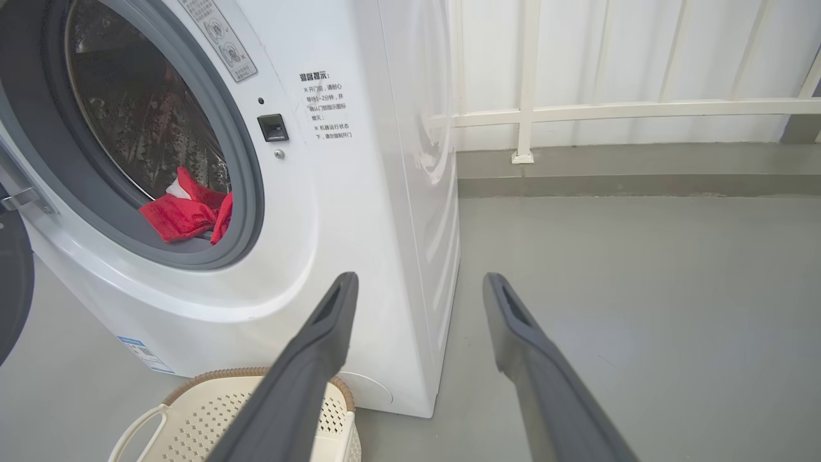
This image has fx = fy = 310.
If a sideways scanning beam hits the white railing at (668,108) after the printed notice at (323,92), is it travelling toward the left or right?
Right.
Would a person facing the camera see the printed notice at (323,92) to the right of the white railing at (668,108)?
Yes.
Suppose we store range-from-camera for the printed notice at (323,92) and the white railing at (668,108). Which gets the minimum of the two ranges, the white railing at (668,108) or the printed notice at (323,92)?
The printed notice.
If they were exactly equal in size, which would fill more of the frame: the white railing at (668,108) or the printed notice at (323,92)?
The printed notice.
